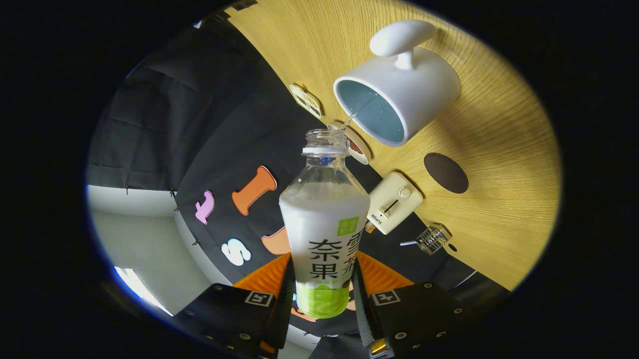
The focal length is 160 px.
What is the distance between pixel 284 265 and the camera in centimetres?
11.0

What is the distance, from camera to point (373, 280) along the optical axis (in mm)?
87

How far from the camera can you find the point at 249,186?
82.3 centimetres

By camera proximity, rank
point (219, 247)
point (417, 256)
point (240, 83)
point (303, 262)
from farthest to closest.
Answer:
point (219, 247)
point (240, 83)
point (417, 256)
point (303, 262)

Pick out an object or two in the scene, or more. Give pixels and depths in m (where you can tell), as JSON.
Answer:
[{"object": "cream appliance", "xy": [395, 202], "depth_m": 0.366}, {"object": "dark round coaster", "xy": [446, 173], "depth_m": 0.205}, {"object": "table", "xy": [499, 209]}, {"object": "thin stream", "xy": [353, 115]}, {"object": "cup", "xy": [399, 95], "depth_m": 0.065}]

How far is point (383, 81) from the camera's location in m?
0.063

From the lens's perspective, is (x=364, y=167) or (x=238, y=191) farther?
(x=238, y=191)

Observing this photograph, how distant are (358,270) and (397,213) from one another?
30.3 centimetres

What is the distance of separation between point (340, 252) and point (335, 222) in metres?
0.027

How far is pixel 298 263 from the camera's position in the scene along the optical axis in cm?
10.2

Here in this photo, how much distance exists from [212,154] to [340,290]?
3.888 feet

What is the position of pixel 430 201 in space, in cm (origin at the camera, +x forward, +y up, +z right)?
(35.6, -4.7, 27.4)

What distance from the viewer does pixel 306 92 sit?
436mm

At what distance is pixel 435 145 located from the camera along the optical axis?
184 mm

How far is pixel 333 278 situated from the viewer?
0.099 meters

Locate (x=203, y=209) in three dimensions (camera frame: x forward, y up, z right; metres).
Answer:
(0.944, -0.193, -0.868)

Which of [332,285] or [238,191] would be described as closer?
[332,285]

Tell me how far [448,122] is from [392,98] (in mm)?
121
